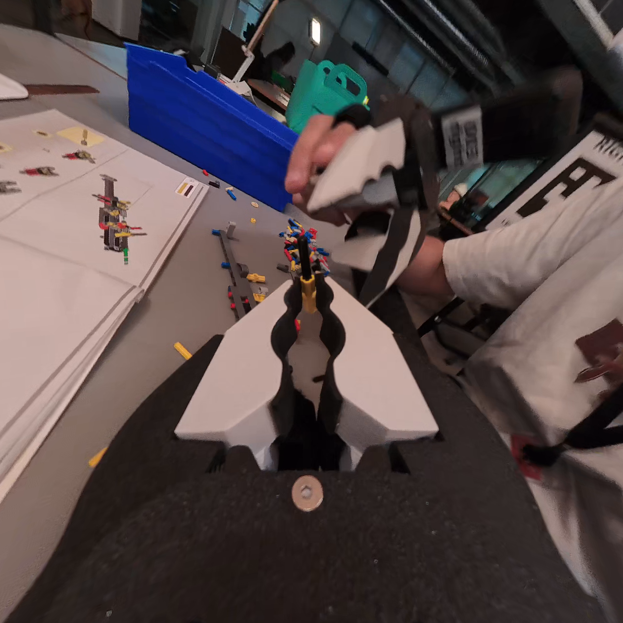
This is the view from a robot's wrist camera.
[request] What's the z-distance of the point at <409, 467> from the camera?
Options: 30.8cm | 17.6cm | 5.8cm | 10.1cm
[reply] 5.8cm
[request] The point at <461, 350> — depth?
Options: 120.5cm | 55.7cm
[reply] 55.7cm
[request] Estimate the distance from the camera to the point at <268, 17>.
Options: 37.1cm | 21.6cm | 109.9cm | 63.8cm
[reply] 109.9cm
[request] i need the depth for the point at <252, 385>
Options: 10.7cm | 15.0cm | 7.6cm | 21.1cm
[reply] 7.6cm
[request] The point at <3, 291> — depth?
Options: 15.6cm | 31.1cm | 7.9cm
[reply] 15.6cm
[request] How far from the camera would you say the point at <620, 580> is?
Options: 45.6cm | 26.1cm
[reply] 26.1cm
[request] Compute the depth of the point at <286, 61> in camera coordinates.
Options: 357.6cm | 38.6cm | 170.3cm | 81.1cm
[reply] 357.6cm
